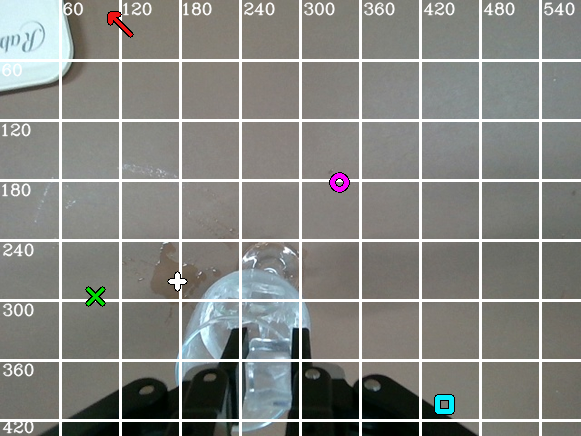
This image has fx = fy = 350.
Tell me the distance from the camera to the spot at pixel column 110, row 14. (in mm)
344 mm
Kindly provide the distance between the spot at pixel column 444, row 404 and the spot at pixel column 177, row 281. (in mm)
323 mm
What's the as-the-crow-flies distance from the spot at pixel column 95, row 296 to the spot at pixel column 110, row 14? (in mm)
291 mm
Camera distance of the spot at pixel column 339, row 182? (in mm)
359 mm
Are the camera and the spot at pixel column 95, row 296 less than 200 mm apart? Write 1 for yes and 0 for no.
0
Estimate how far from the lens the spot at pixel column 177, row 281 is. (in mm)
376 mm
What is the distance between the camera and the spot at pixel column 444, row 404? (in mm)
385 mm
